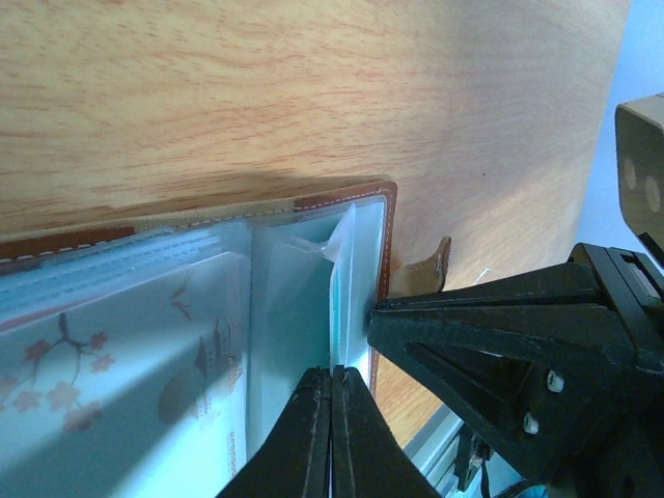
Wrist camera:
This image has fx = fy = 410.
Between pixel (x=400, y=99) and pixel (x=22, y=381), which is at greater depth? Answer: It's pixel (x=400, y=99).
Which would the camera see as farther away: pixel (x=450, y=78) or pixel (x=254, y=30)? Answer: Pixel (x=450, y=78).
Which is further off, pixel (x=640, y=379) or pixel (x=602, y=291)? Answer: Pixel (x=602, y=291), by depth.
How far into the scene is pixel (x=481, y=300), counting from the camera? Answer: Roughly 146 mm from the viewpoint.
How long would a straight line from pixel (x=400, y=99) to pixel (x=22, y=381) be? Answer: Best guess: 136 mm.
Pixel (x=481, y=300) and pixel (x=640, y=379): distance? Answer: Just about 50 mm.
